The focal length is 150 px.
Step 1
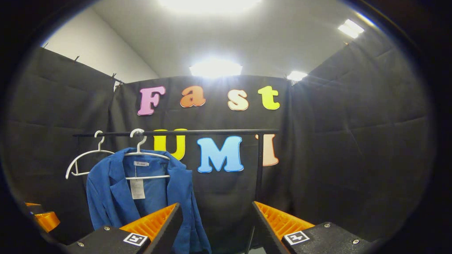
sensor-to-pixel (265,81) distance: 50.3 inches.
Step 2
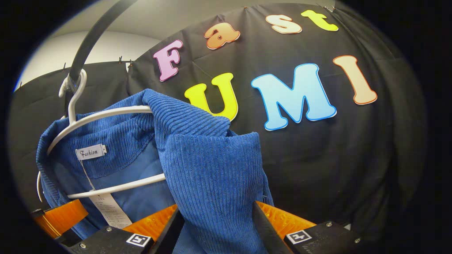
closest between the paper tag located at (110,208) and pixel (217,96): The paper tag located at (110,208).
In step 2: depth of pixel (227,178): 4.2 inches.
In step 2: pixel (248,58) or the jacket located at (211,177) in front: The jacket located at (211,177).
